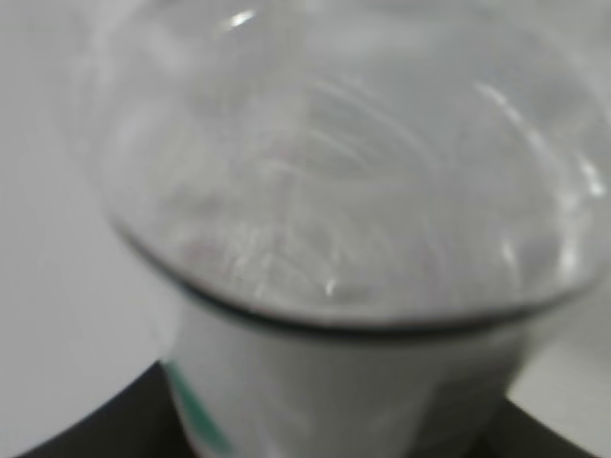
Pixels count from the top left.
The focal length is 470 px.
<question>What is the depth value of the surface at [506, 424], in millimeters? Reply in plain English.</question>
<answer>The depth of the surface at [506, 424] is 75 mm.</answer>
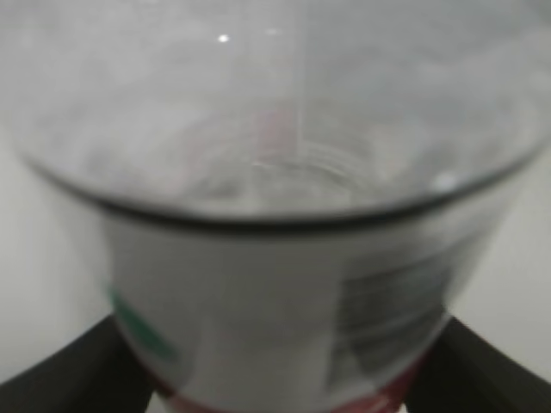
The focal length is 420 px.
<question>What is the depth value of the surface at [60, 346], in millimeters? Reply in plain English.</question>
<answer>The depth of the surface at [60, 346] is 147 mm.</answer>
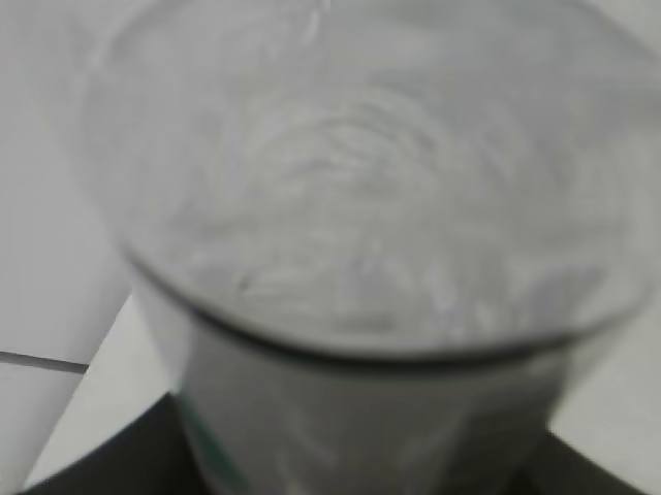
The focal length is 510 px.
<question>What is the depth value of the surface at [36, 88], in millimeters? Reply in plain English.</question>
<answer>The depth of the surface at [36, 88] is 287 mm.</answer>
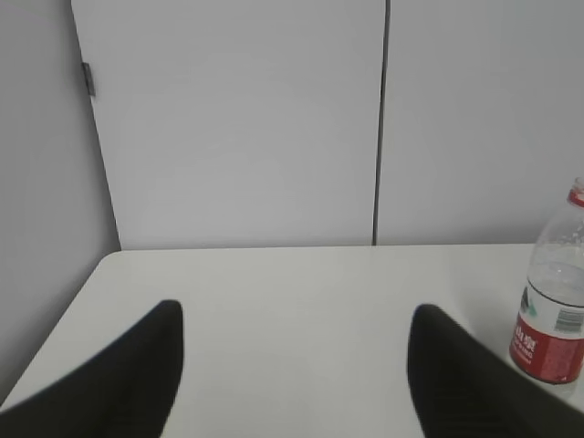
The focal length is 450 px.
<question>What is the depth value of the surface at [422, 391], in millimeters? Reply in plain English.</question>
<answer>The depth of the surface at [422, 391] is 108 mm.</answer>
